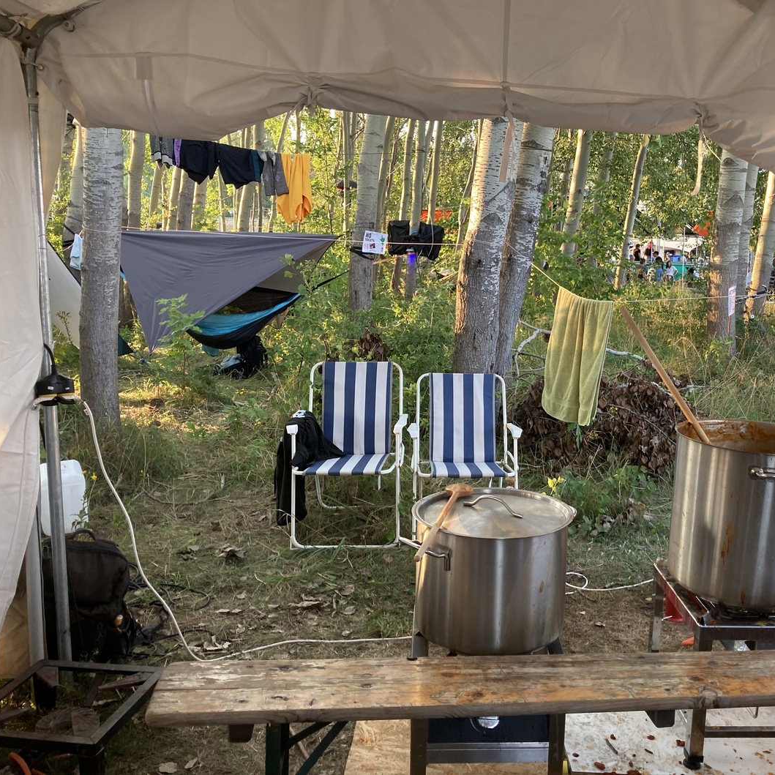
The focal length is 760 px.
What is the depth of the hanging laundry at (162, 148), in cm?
797.5
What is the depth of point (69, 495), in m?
3.77
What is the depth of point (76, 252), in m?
8.01
